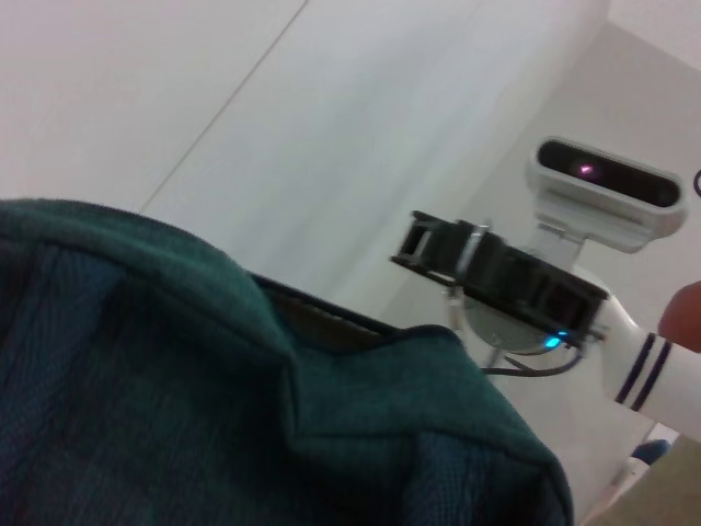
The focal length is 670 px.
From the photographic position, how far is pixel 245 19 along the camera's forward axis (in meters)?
0.589

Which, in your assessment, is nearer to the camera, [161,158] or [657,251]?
[161,158]

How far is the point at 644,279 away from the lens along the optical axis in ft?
5.150

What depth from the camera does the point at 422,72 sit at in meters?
0.945

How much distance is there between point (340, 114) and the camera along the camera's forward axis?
83.1cm

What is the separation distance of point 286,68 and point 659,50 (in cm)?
131.2

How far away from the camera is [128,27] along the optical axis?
495mm

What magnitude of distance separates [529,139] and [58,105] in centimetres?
133.3

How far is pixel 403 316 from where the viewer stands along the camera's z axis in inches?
62.72

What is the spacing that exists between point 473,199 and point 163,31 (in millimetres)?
1188

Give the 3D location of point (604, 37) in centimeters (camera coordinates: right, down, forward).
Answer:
(64.1, -56.3, 166.2)

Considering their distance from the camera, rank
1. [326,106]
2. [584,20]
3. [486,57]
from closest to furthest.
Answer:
1. [326,106]
2. [486,57]
3. [584,20]

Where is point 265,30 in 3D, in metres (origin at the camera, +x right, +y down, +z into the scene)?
(-0.072, -0.218, 0.619)

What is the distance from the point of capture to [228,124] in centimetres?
66.1

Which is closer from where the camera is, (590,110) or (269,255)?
(269,255)

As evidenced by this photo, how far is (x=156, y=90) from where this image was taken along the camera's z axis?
555mm

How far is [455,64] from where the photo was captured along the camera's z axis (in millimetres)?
1021

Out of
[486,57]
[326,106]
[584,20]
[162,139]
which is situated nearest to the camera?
[162,139]

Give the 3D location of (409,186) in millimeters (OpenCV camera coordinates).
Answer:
(118, -143, 1202)

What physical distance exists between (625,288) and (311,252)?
893 mm

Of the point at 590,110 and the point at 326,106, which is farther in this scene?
the point at 590,110

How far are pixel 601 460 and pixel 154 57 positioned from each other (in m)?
1.365

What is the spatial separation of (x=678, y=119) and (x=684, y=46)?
0.169 meters
